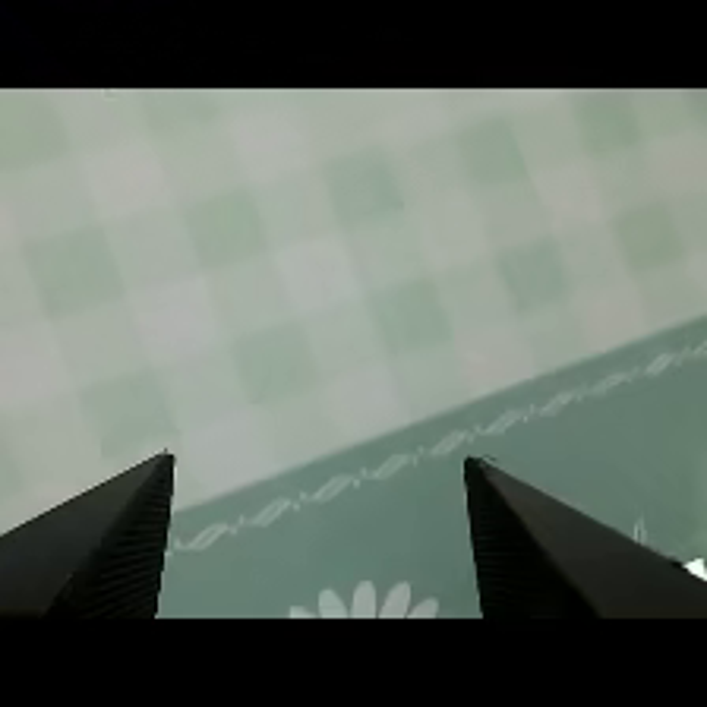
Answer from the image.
How far is the spot at pixel (500, 367) from the spot at pixel (377, 462), in metres?
0.086
Could you estimate how far the spot at pixel (146, 228) is from the camera, in metres?
0.374
Check: the spot at pixel (415, 276) nearer than 0.8 m to camera?
Yes.
What depth does the camera see the spot at pixel (351, 291) at, in metres?
0.397
How far off is the spot at pixel (181, 456) from whoever took this picture, in metres?
0.378
Tell me how far into the scene the spot at pixel (402, 367) sits, measured from the camera. I need it in metres.
0.404
